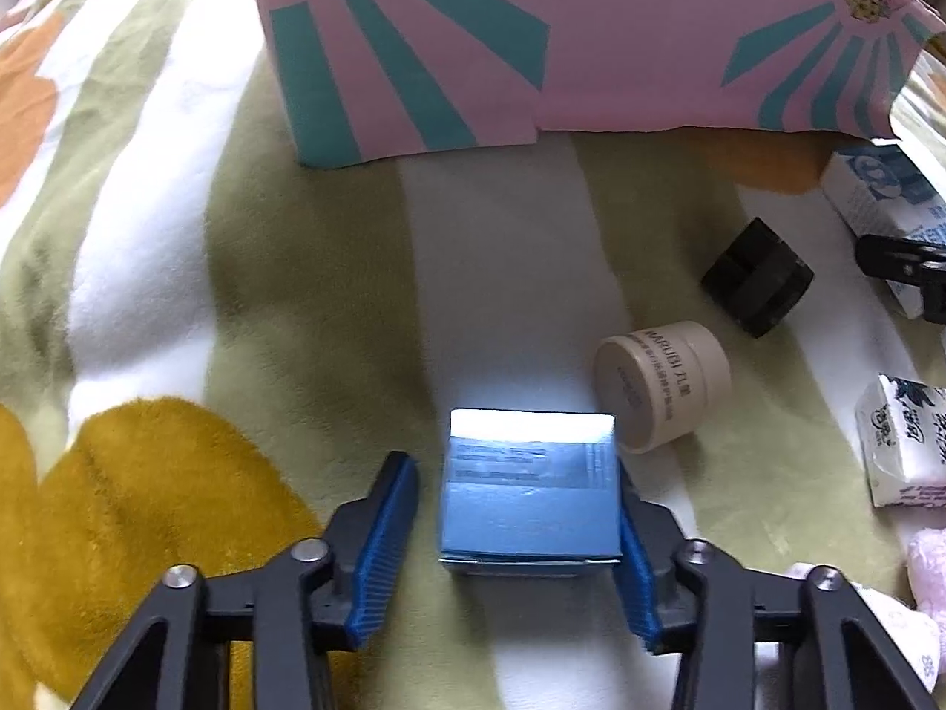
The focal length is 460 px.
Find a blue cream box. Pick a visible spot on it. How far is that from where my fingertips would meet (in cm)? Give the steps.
Where the fingertips would meet: pixel (505, 469), depth ~ 13.1 cm
Blue cream box: pixel (531, 483), depth ~ 9.0 cm
Forward = object depth - fingertip depth = 9.0 - 13.1 = -4.1 cm
Right of the fingertips ~ 0.5 cm
Down from the fingertips ~ -0.8 cm
Straight-line distance = sqrt(forward**2 + right**2 + down**2) = sqrt((-4.1)**2 + 0.5**2 + (-0.8)**2) = 4.2 cm
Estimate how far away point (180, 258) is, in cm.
12.8
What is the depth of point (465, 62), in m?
0.12
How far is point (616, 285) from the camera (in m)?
0.15
